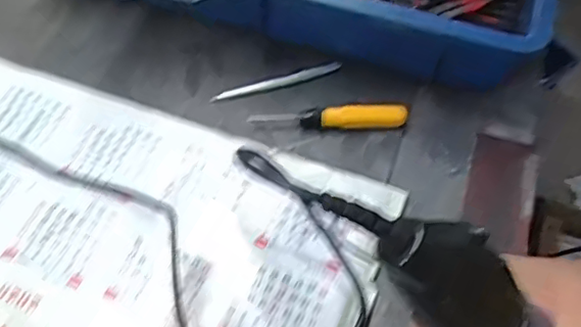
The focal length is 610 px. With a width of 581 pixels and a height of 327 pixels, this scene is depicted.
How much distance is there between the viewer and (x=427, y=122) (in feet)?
1.638

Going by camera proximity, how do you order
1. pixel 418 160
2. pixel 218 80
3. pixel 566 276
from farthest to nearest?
pixel 218 80, pixel 418 160, pixel 566 276

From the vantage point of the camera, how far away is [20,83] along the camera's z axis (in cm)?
50.4

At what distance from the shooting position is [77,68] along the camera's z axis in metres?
0.508

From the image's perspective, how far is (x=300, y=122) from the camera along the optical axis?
481mm

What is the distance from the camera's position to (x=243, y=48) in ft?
1.730

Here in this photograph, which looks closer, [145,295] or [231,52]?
[145,295]

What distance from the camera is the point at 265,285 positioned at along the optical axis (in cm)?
41.5

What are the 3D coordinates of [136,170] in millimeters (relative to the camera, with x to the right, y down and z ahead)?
(-117, 5, 466)

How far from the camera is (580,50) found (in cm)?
126.7

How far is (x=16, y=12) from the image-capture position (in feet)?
1.770

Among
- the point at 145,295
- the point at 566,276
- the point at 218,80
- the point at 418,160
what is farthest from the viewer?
the point at 218,80

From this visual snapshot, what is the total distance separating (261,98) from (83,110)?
0.473 ft

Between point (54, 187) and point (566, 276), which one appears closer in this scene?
point (566, 276)

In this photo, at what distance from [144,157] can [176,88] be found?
7.1cm

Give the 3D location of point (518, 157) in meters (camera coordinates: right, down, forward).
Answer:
(0.174, -0.004, 0.471)

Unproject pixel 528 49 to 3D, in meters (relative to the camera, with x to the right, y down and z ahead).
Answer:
(0.166, -0.080, 0.428)

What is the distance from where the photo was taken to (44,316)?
0.411 m

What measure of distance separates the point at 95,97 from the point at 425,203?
275 mm

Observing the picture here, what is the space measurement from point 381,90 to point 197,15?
170 mm

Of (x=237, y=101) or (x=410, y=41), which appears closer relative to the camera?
(x=410, y=41)

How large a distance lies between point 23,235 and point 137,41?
18.0cm

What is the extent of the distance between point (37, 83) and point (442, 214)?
34.0 centimetres
